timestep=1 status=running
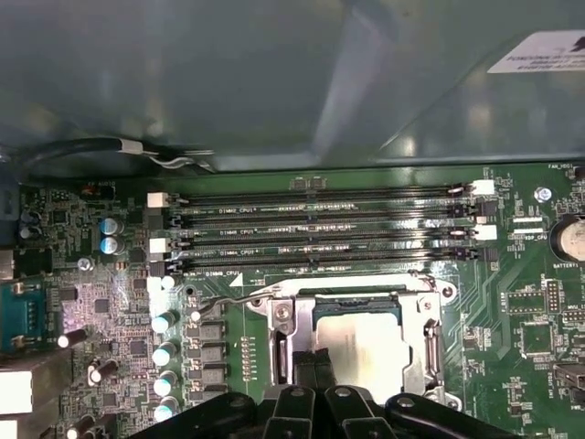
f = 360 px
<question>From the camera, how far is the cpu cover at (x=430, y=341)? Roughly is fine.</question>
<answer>The camera is 17 centimeters from the cpu cover at (x=430, y=341).</answer>
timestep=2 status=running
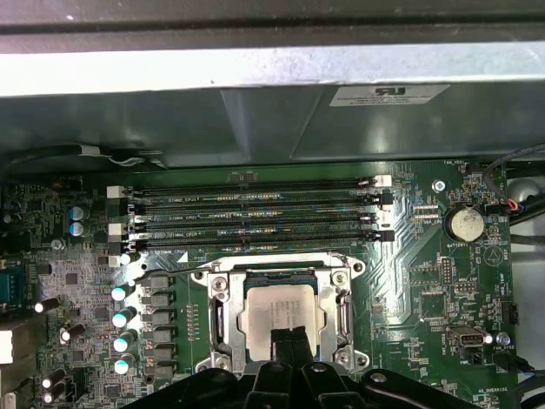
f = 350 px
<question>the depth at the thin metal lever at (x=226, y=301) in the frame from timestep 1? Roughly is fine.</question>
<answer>The thin metal lever at (x=226, y=301) in the frame from timestep 1 sits about 17 centimeters away.</answer>
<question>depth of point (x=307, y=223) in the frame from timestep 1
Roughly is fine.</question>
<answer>Roughly 18 centimeters.</answer>
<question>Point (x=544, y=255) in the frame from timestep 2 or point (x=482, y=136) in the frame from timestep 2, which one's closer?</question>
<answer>Looks like point (x=482, y=136) in the frame from timestep 2.</answer>
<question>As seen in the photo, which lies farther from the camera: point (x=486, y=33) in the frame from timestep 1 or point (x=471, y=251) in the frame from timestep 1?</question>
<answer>Point (x=471, y=251) in the frame from timestep 1 lies farther out.</answer>
